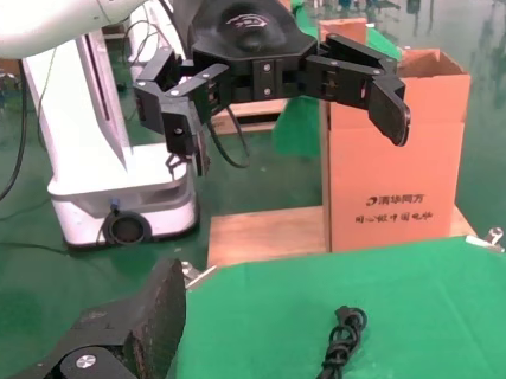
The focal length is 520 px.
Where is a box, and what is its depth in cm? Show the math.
Pixel: (388, 181)
Edge pixels: (322, 150), (460, 150)
Span in pixels = 460 - 322 = 138 px
Physical span: about 41.4 cm
Depth = focal length * physical span / span in pixels = 520 * 41.4 / 138 = 156.0 cm
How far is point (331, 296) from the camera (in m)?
0.882
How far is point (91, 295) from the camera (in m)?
2.084
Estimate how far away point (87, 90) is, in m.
2.006
